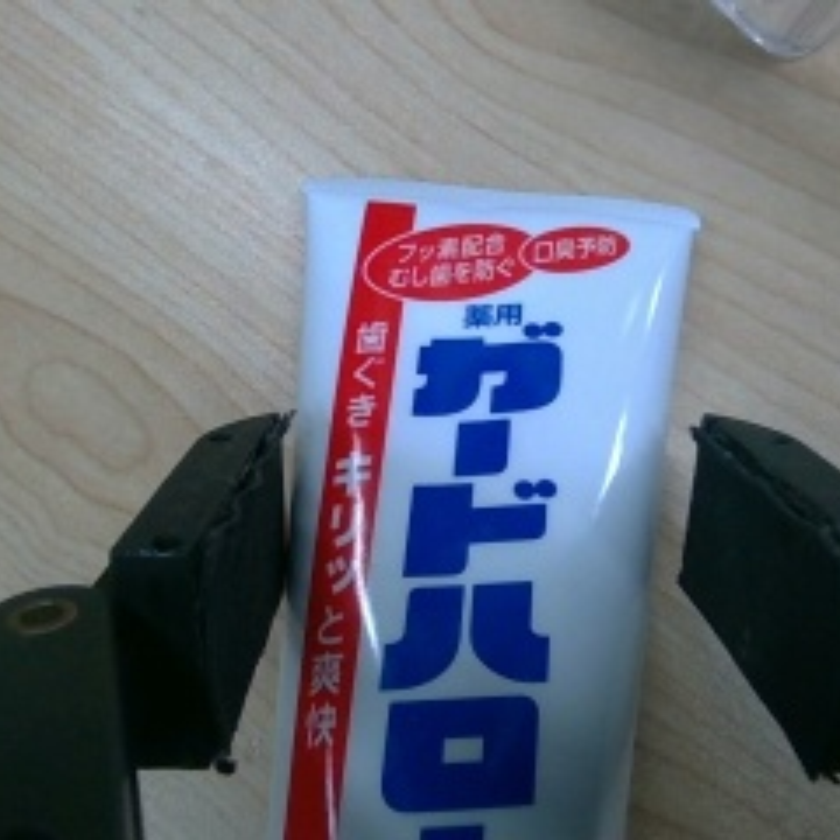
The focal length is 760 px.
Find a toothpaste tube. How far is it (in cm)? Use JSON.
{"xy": [491, 299], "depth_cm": 10.8}
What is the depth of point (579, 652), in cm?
9.8
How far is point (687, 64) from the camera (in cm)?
12.8
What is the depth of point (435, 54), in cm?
13.0
